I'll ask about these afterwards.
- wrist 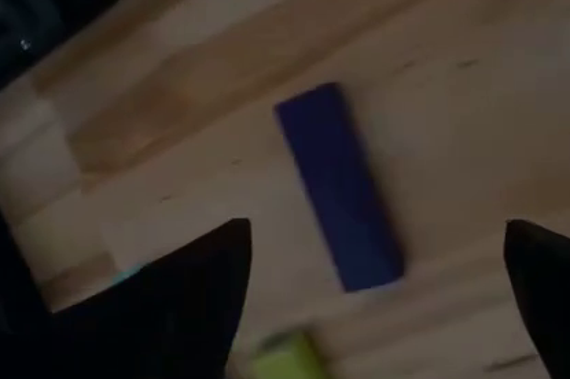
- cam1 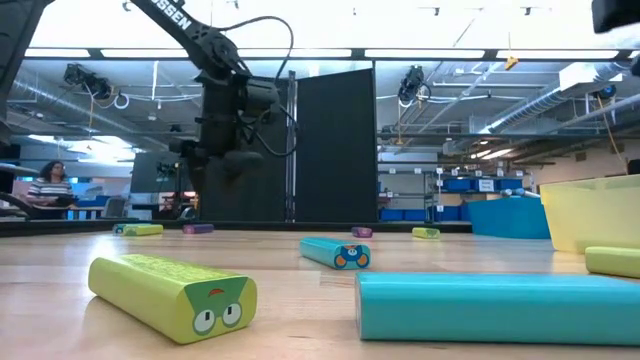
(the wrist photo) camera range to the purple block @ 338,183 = 15.5 cm
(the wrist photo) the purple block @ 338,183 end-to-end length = 7.3 cm
